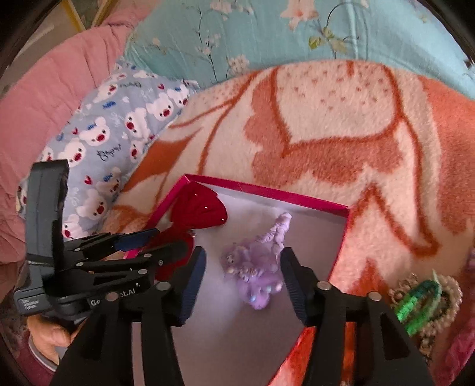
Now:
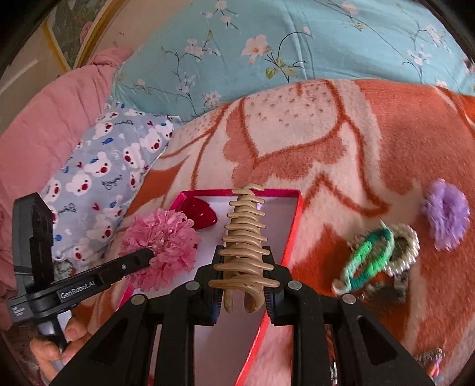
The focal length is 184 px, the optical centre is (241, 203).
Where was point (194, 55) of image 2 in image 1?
[220, 12]
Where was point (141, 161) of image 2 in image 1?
[146, 129]
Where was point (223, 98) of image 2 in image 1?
[251, 65]
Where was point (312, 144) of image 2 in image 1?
[363, 140]
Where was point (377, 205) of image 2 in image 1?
[428, 242]
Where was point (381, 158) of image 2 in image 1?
[440, 181]
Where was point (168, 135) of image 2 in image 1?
[182, 102]
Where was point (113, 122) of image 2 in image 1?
[119, 84]
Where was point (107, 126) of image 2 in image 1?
[111, 88]
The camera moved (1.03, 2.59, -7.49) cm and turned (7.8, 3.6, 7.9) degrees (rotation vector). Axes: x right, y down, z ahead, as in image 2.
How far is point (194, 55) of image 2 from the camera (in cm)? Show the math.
Same point in image 1: (220, 12)
Lens distortion: too large to triangulate
Depth ~ 31.6 cm
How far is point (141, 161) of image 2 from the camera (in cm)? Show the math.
Same point in image 1: (146, 129)
Lens distortion: too large to triangulate
Depth ~ 44.0 cm
